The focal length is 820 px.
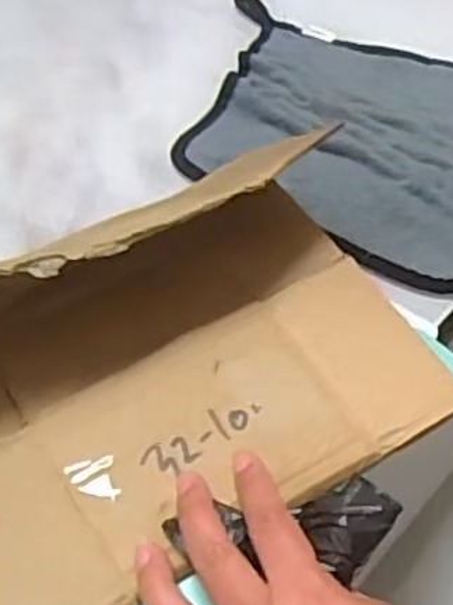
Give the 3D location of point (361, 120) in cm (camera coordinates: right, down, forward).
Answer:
(9.4, -12.5, 58.7)

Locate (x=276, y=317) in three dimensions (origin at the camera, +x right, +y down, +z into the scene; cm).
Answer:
(2.5, 0.8, 41.9)

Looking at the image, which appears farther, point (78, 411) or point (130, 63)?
point (130, 63)

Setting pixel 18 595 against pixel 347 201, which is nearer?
pixel 18 595

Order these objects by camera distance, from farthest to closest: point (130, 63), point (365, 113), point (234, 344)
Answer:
point (130, 63) > point (365, 113) > point (234, 344)

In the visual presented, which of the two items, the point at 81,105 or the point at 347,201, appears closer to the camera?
the point at 347,201

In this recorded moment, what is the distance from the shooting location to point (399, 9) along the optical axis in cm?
87.5

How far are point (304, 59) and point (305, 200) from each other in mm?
170

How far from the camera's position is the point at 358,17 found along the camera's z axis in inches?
34.94

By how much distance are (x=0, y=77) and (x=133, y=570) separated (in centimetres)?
45.3

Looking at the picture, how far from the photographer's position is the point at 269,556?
0.320 meters

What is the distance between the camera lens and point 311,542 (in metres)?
0.328

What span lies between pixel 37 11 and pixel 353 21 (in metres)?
0.333

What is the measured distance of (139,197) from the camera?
0.571 m

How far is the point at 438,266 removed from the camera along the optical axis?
485 mm

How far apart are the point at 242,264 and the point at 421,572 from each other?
52.9 centimetres

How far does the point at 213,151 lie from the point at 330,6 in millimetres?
392

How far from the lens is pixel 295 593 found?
1.009ft

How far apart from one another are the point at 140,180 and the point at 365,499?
1.052 feet

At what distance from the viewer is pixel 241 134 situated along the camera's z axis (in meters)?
0.586

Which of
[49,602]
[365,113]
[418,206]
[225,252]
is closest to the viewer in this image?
[49,602]

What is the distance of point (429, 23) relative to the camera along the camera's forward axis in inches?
34.37

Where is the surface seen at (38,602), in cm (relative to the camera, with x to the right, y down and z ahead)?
(-7.8, 12.5, 33.2)
